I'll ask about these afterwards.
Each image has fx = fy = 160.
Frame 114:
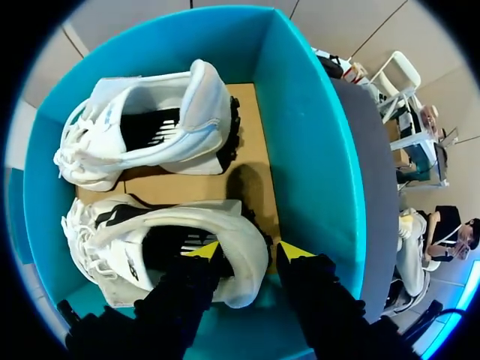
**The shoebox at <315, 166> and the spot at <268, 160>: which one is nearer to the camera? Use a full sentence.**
In the comparison between the shoebox at <315, 166> and the spot at <268, 160>, the closer to the camera is the shoebox at <315, 166>.

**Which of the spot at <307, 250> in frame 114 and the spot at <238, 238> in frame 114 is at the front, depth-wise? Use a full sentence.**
Weighing the spot at <307, 250> in frame 114 against the spot at <238, 238> in frame 114 for camera distance, the nearer is the spot at <238, 238> in frame 114.

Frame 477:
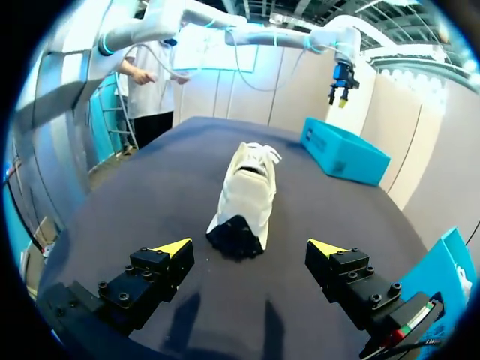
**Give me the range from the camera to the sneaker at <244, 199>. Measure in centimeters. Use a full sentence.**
Seen from the camera, the sneaker at <244, 199> lies at a depth of 17.2 centimetres.

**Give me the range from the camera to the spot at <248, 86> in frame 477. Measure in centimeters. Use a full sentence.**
The spot at <248, 86> in frame 477 has a depth from the camera of 165.1 centimetres.

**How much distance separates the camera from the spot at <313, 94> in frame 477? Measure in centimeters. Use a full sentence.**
The spot at <313, 94> in frame 477 is at a depth of 149.2 centimetres.

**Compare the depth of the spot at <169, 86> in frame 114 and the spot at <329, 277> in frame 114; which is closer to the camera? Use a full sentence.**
Between the spot at <169, 86> in frame 114 and the spot at <329, 277> in frame 114, the one closer to the camera is the spot at <329, 277> in frame 114.

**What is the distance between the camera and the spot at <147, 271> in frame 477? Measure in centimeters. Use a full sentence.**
The distance between the lens and the spot at <147, 271> in frame 477 is 6.2 centimetres.

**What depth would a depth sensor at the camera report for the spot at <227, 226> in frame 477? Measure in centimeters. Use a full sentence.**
The spot at <227, 226> in frame 477 sits 18.4 centimetres from the camera.

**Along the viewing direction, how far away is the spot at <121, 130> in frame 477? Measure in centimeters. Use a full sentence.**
The spot at <121, 130> in frame 477 lies at roughly 179.0 centimetres from the camera.

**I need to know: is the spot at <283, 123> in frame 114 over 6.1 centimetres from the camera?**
Yep.

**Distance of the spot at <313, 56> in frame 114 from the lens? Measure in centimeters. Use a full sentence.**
The distance between the camera and the spot at <313, 56> in frame 114 comes out to 7.4 centimetres.

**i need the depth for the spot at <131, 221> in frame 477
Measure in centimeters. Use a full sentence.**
The distance between the lens and the spot at <131, 221> in frame 477 is 21.2 centimetres.

